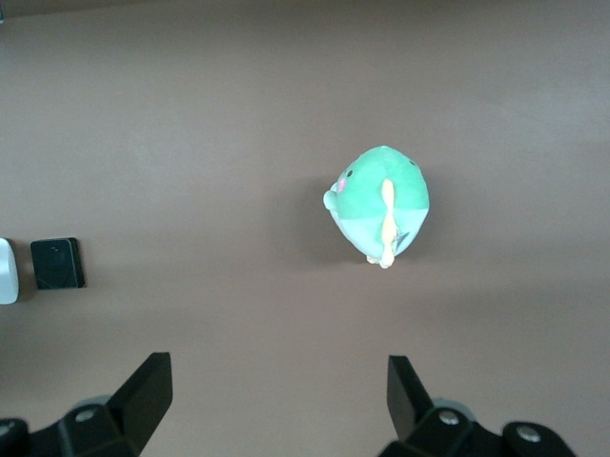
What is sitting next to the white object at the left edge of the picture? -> A small black square-looking object is next to it.
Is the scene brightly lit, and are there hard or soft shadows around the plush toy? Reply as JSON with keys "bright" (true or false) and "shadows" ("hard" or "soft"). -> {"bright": false, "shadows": "soft"}
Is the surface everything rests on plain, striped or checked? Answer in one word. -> Plain
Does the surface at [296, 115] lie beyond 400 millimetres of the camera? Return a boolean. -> True
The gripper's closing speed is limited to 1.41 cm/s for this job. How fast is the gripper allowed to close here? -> The gripper may close at up to 1.41 cm/s.
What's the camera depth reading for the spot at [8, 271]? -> 597 millimetres.
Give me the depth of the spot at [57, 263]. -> 601 millimetres.
